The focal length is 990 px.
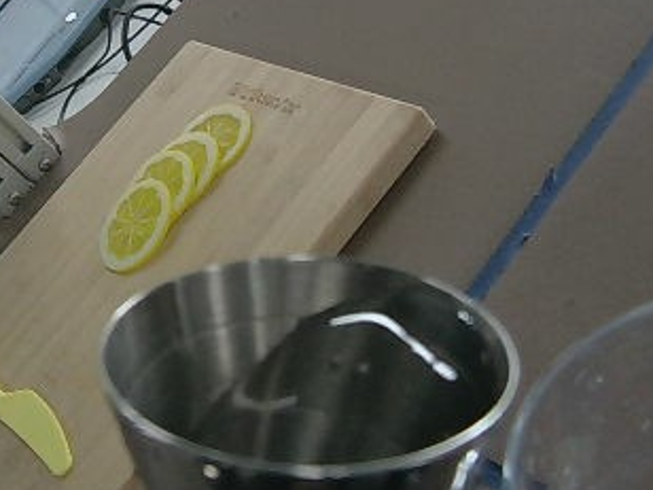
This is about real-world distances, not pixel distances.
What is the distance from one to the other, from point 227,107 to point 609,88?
23.2 cm

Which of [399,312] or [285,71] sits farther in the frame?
[285,71]

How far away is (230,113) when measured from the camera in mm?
601

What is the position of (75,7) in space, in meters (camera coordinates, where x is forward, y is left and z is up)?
(1.053, 0.277, 0.262)

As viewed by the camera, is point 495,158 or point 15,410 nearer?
point 495,158

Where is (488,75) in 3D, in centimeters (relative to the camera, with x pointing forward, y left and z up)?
(53.3, -8.6, 9.1)

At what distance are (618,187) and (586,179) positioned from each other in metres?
0.016

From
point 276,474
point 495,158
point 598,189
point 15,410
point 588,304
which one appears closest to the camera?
point 276,474

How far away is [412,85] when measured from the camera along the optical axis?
0.560 metres

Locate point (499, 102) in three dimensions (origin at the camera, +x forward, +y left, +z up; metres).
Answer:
(0.518, -0.089, 0.074)

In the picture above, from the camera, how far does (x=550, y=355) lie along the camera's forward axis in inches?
16.47

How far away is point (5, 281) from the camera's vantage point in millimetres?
630

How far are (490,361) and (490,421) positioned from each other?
0.043 ft

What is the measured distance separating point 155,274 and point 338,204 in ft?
0.380

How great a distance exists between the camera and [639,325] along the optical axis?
178 millimetres

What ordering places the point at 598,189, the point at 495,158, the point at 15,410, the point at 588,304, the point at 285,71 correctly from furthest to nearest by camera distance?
the point at 285,71, the point at 15,410, the point at 495,158, the point at 598,189, the point at 588,304

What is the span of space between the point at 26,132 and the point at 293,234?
272 millimetres

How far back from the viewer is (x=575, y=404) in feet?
0.612

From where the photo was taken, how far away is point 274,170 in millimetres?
553

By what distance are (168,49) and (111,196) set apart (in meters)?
0.161

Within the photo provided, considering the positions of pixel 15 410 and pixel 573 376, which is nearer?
pixel 573 376

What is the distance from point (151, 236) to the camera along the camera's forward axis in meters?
0.564

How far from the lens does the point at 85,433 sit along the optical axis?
19.92 inches
